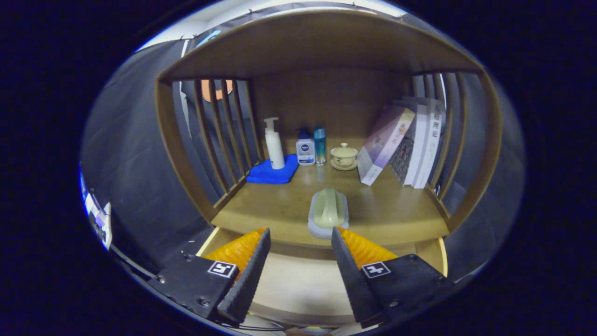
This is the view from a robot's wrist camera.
Input: I'd like the distance from the camera to the saucer seen at 344,167. A rough figure will do.
Output: Approx. 44 centimeters
Input: What's the distance to the small white bottle seen at 305,150 from the camera position? A rough figure will do.
Output: Approx. 47 centimeters
Input: Figure out whether the drawer seen at 299,280 or the blue cloth seen at 272,171 is nearer the camera.
Output: The drawer
Input: Report the depth value at point 371,163. A rough figure will do.
Output: Approx. 35 centimeters
